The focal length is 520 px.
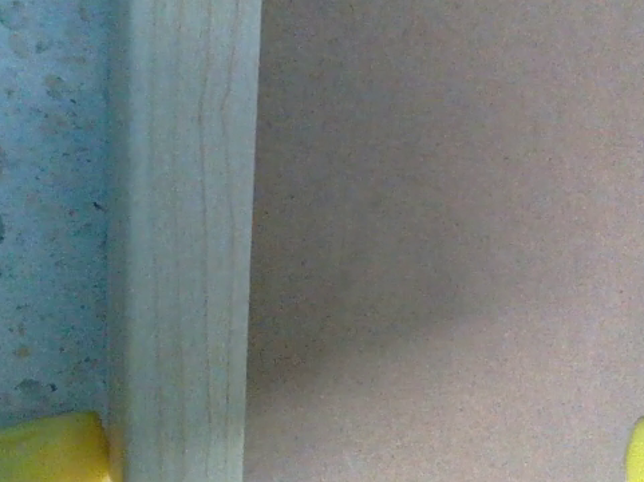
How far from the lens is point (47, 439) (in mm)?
81

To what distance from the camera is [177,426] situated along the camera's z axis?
8.8 cm

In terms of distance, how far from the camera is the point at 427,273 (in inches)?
5.34

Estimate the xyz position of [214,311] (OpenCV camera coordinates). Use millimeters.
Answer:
(-18, 12, 89)

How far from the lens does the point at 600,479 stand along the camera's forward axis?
181 millimetres

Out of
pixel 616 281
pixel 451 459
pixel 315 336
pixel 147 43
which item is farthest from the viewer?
pixel 616 281

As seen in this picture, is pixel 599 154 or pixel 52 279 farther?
pixel 599 154

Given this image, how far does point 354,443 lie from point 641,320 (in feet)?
0.40

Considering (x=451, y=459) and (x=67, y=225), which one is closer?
(x=67, y=225)

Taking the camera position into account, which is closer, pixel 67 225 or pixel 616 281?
pixel 67 225

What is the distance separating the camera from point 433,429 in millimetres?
142

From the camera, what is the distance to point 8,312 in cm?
9.0

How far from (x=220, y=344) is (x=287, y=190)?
4.0 cm

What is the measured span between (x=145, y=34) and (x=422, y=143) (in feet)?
0.24

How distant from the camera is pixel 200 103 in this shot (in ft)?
0.28

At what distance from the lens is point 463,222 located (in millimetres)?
139

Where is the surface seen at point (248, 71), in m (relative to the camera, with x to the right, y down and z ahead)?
(-0.012, -0.028, 0.088)

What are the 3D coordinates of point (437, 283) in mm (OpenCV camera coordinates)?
(31, 11, 137)

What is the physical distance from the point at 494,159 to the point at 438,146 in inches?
0.78

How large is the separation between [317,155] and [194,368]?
0.06 m

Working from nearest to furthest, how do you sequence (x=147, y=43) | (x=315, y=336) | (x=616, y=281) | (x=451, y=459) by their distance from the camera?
(x=147, y=43) → (x=315, y=336) → (x=451, y=459) → (x=616, y=281)

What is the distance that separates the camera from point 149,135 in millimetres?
82
